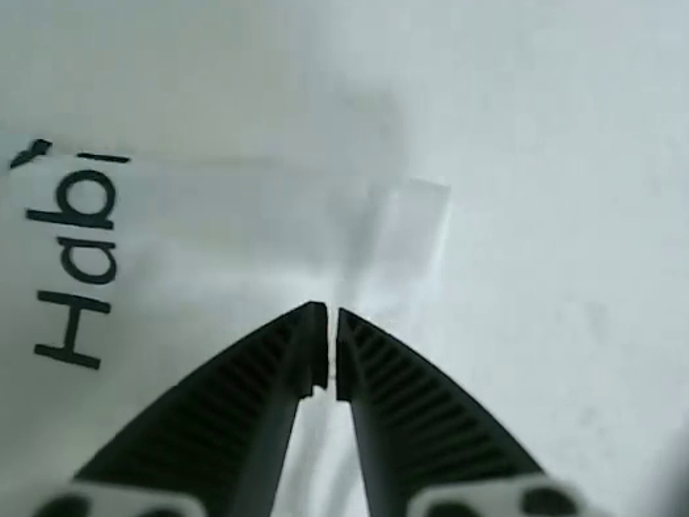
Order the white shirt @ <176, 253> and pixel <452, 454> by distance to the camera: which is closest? pixel <452, 454>
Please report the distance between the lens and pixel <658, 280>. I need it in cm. approx. 15.8 cm
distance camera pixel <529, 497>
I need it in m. approx. 0.077 m
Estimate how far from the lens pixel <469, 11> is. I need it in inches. approx. 5.4 in
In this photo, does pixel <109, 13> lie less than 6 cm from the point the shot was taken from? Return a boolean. false
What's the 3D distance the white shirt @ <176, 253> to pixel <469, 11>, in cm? approx. 9.5 cm
